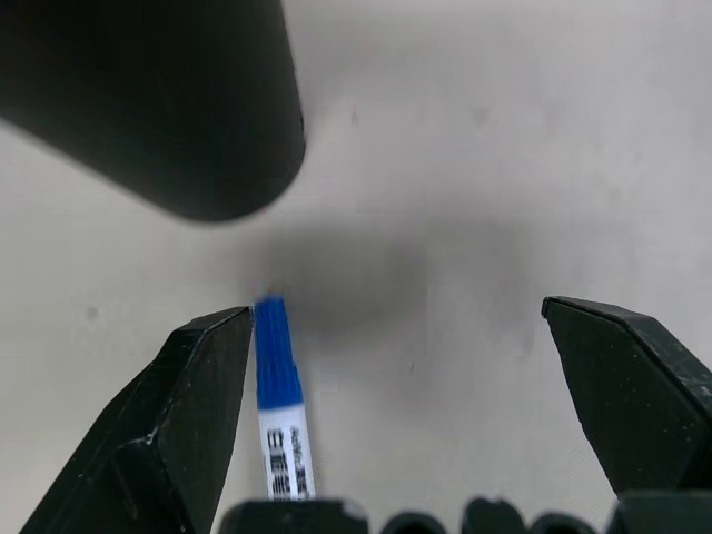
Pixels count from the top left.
Prompt: what depth is pixel [507, 240] at
Report lengths in meters.
Response: ~0.140m

Prompt: camera to pixel [264, 237] distance pls
Report lengths in meters.
Response: ~0.143m

Prompt: Which one is less deep in the scene, pixel [183, 378] or pixel [269, 174]?
Response: Pixel [183, 378]

Prompt: Depth to pixel [468, 284], please. Report lengths in meters.
Response: ~0.137m

Prompt: Report the depth value at pixel [81, 302]. Report lengths in meters.
Response: ~0.140m

Prompt: Along the viewing direction, how far away is pixel [593, 264], in meters?
Response: ~0.137m

